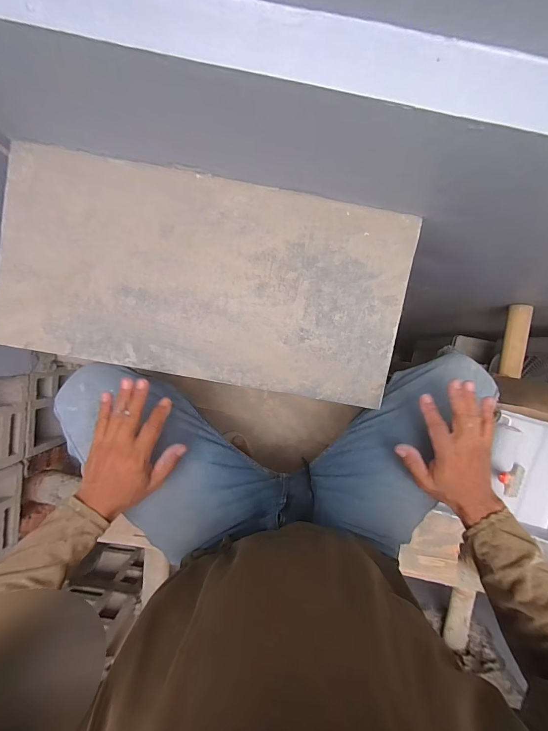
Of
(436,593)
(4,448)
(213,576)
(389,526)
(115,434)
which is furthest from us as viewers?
(436,593)

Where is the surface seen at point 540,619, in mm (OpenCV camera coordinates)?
(279, 265, 324)

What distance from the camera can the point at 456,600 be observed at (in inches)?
35.35

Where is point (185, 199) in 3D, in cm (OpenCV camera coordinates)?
(-12.6, -23.7, 49.6)

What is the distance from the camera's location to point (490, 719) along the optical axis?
19.3cm

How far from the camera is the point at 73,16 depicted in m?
0.294

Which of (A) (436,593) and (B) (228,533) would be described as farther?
(A) (436,593)

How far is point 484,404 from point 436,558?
591 mm

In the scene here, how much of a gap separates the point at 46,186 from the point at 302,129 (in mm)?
527

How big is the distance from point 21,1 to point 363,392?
52.6cm

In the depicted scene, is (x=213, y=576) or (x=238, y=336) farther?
(x=238, y=336)

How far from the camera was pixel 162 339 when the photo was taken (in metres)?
0.514

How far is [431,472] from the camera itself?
0.417m

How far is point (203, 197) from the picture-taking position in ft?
1.623

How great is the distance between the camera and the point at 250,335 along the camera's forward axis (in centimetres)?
51.3

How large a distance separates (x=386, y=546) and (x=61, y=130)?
0.805m

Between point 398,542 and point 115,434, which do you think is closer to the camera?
point 115,434

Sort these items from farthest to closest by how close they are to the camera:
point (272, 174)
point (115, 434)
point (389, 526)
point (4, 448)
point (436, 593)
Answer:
point (436, 593), point (272, 174), point (4, 448), point (389, 526), point (115, 434)

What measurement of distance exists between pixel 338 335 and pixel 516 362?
682 mm

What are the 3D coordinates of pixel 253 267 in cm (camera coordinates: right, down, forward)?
(-2.9, -14.4, 50.2)

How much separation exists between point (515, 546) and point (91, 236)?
69.1 centimetres

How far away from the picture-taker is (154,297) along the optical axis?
50.9 cm

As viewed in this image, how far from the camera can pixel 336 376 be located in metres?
0.507
